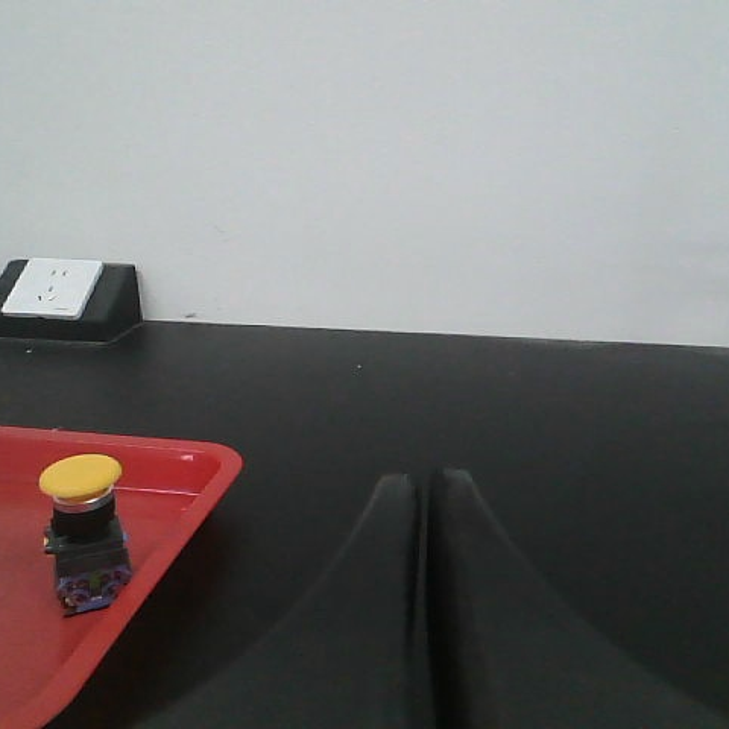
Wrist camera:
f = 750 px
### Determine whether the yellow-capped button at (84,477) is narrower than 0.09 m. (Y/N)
Y.

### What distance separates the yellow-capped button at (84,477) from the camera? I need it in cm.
38.6

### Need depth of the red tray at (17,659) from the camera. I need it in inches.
14.4

